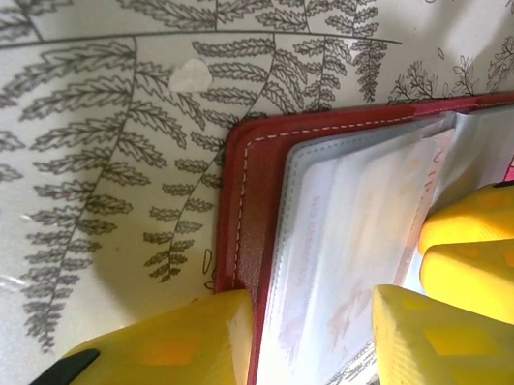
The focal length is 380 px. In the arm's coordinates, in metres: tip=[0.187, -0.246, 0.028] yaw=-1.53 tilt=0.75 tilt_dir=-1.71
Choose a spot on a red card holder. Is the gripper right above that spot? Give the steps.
Red card holder: at (259, 143)
Spot straight below the gripper: (296, 291)
Gap right in the image ≈ -0.004 m
Gap up in the image ≈ 0.044 m
Image right, in the arm's axes = (cos(yaw), sin(yaw)) = (cos(-1.53), sin(-1.53)) = (0.041, -0.999)
Image up, in the arm's axes = (-sin(yaw), cos(yaw)) = (0.999, 0.041)
Move = gap right × image right + gap up × image up = -0.004 × (0.041, -0.999) + 0.044 × (0.999, 0.041) = (0.044, 0.006) m
New position = tip + move = (0.187, -0.246) + (0.044, 0.006) = (0.231, -0.240) m
Length of the move = √(0.044² + 0.006²) = 0.044 m
Lined up (within 0.02 m)? 0.044 ≥ 0.02, so no
